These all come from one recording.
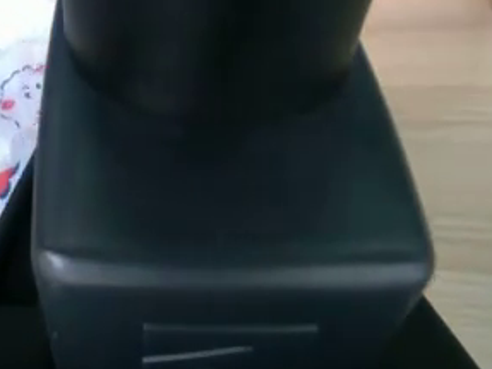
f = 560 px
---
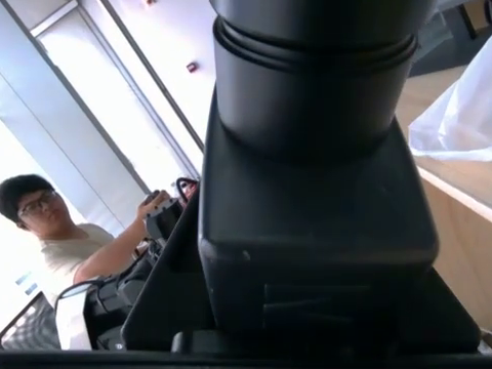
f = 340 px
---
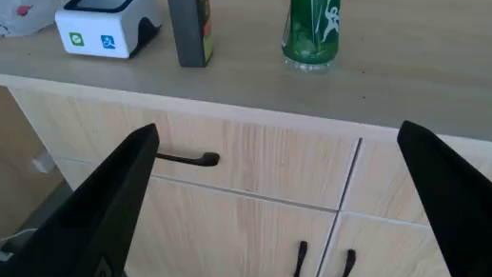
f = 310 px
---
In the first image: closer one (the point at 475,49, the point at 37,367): point at 37,367
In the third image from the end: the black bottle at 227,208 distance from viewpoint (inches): 2
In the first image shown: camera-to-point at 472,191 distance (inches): 14
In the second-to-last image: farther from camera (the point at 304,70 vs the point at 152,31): point at 152,31
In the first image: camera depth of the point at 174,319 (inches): 2
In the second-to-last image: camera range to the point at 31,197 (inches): 49
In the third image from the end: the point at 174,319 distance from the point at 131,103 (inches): 1
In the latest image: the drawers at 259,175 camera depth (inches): 16
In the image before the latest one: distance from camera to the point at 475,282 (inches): 42
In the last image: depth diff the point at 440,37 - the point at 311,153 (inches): 4
